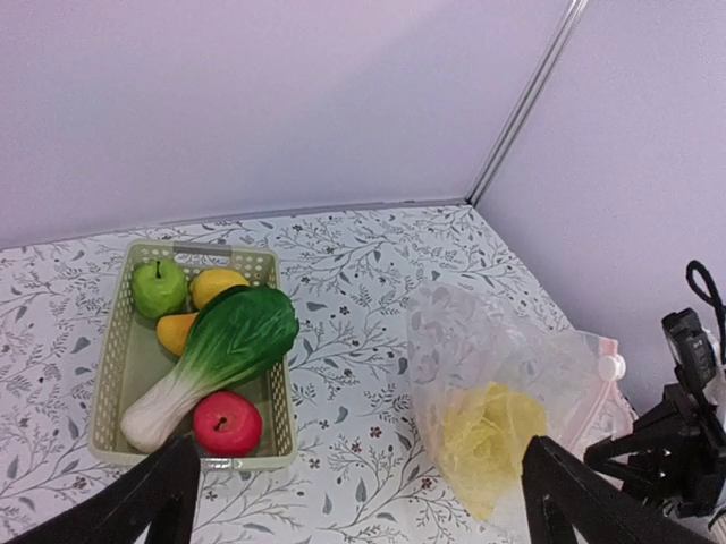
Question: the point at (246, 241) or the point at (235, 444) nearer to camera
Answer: the point at (235, 444)

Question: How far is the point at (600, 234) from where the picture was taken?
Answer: about 0.735m

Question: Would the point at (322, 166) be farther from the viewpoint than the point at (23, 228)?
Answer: yes

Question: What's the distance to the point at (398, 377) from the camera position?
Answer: about 0.543m

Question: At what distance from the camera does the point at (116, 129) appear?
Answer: about 0.460m

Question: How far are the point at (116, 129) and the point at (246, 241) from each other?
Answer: about 0.286m

